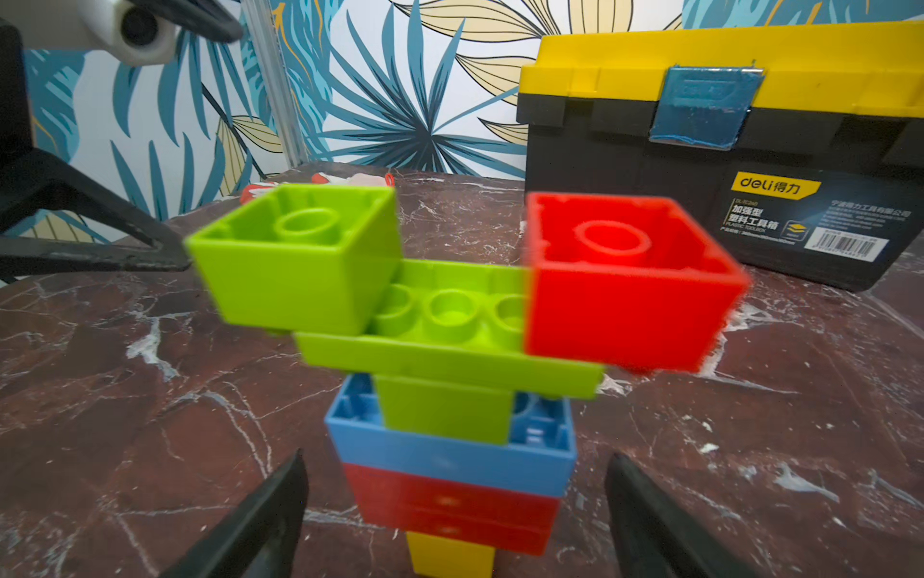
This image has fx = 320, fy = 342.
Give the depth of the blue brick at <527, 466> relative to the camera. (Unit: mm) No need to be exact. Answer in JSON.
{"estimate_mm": 78}
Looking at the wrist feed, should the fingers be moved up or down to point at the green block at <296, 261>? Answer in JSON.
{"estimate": "up"}
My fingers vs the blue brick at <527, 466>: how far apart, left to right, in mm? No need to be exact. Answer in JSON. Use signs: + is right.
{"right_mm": 17}
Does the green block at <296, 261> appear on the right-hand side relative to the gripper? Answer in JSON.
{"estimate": false}
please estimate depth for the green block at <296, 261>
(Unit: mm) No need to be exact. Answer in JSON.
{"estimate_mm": 56}
